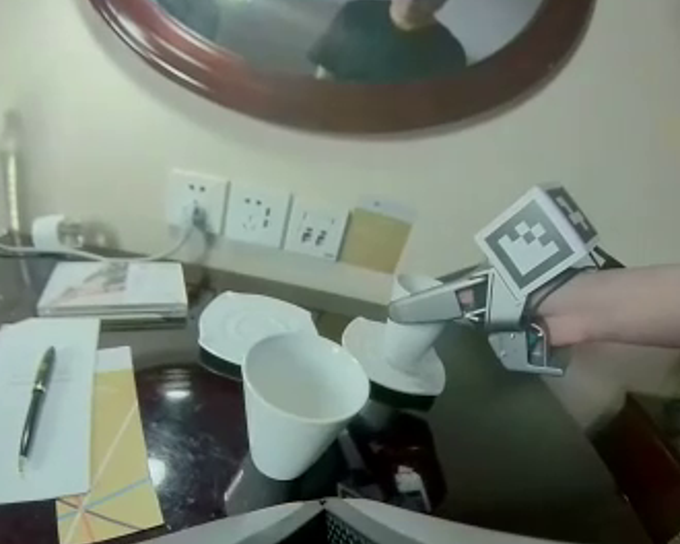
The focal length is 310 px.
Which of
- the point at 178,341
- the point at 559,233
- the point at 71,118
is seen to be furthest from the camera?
the point at 71,118

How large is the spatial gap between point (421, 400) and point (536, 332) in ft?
0.50

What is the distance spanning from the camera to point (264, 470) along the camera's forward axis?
196mm

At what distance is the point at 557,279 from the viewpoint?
0.23 meters

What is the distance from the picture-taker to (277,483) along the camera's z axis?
19.5cm

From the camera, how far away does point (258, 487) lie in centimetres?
18.8

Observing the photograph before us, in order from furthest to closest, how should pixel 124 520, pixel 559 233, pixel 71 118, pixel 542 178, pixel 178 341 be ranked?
pixel 542 178
pixel 71 118
pixel 178 341
pixel 559 233
pixel 124 520

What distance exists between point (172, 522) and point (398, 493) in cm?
17.8

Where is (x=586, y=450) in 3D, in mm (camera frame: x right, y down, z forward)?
(356, 231, 329)

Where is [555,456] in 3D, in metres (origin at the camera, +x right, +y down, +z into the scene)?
(0.278, 0.217, 0.304)

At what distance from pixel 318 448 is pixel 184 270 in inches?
15.17

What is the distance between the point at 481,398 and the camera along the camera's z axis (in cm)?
37.4

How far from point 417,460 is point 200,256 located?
0.44 meters

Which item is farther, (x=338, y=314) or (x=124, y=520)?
(x=338, y=314)

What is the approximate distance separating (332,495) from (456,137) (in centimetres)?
51.0

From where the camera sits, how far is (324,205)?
48.9 centimetres

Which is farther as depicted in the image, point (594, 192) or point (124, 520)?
point (594, 192)

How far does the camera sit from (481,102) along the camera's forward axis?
438mm

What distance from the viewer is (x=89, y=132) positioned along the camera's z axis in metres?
0.40

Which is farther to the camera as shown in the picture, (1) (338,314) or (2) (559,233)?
(1) (338,314)

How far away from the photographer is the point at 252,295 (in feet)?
1.36

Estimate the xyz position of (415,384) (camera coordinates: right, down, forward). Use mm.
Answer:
(91, 131, 347)

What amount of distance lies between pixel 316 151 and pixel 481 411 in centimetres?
42.5
